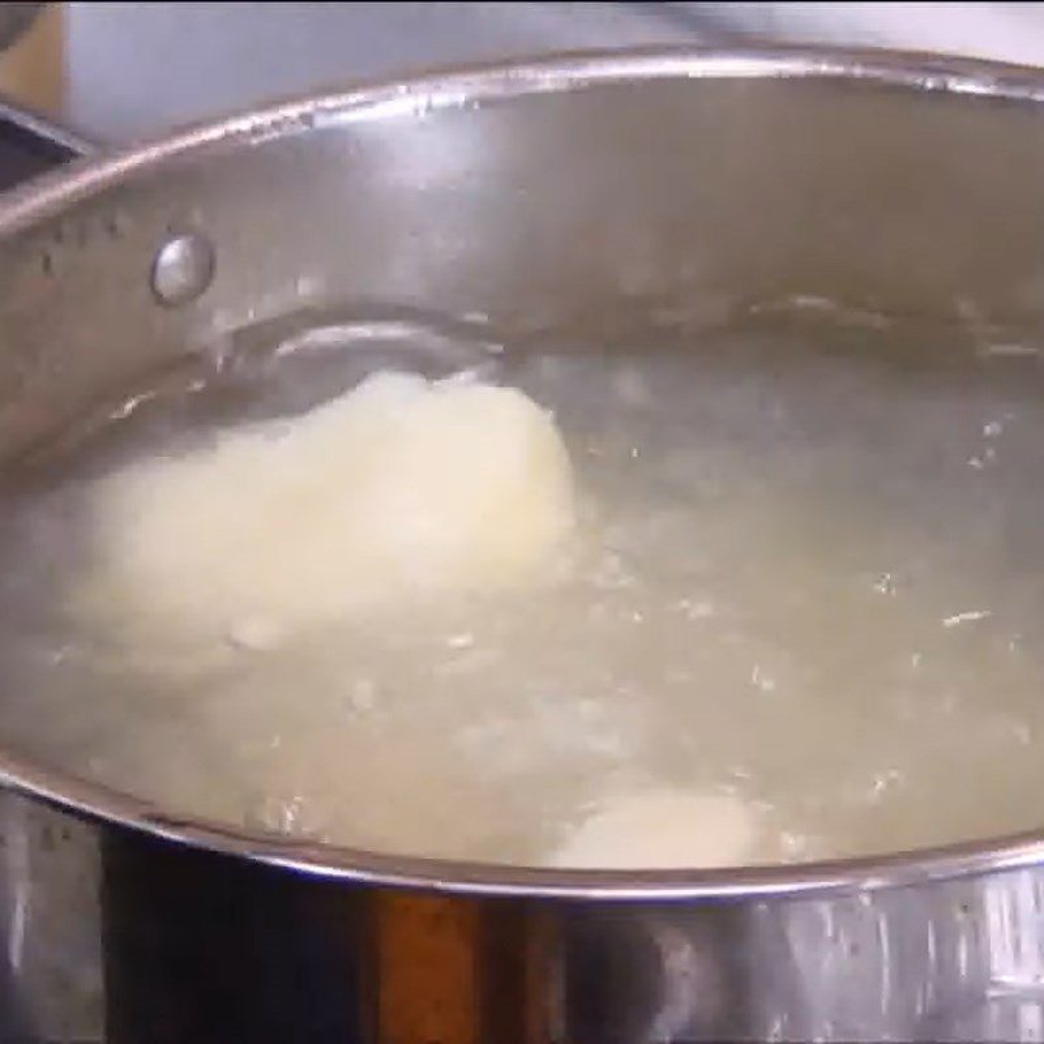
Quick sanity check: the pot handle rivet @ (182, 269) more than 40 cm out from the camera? Yes
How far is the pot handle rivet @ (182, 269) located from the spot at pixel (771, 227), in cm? 11.6 cm
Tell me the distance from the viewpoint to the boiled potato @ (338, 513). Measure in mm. 563 mm
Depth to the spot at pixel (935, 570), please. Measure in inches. 22.2 in
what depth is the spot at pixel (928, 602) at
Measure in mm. 555 mm
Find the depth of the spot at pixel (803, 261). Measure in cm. 62.3 cm
